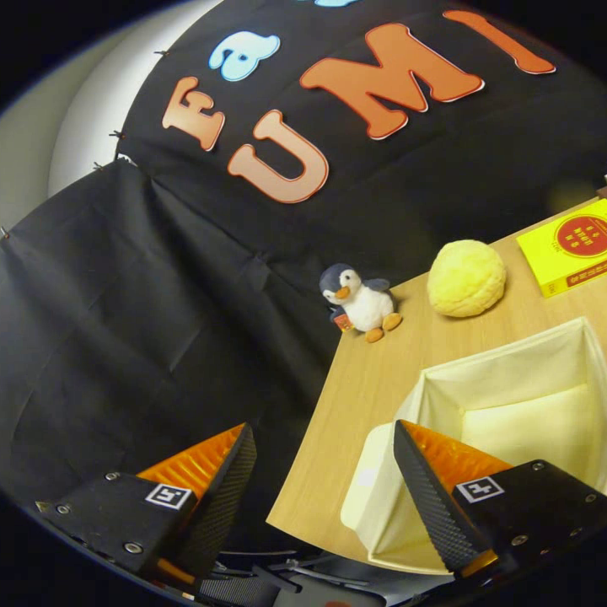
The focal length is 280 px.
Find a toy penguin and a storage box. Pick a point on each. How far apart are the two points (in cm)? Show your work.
Toy penguin: pixel (362, 296), depth: about 64.1 cm
Storage box: pixel (518, 399), depth: about 27.7 cm
Offset in the image plane: about 23.8 cm
Depth offset = 64.1 - 27.7 = 36.4 cm
Straight-line distance = sqrt(offset in the image plane^2 + depth offset^2) = sqrt(23.8^2 + 36.4^2) = 43.5 cm
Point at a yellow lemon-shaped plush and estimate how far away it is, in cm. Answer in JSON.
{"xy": [466, 279], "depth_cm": 43.7}
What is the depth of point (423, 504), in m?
0.079
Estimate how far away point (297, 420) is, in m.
1.012
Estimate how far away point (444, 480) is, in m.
0.079
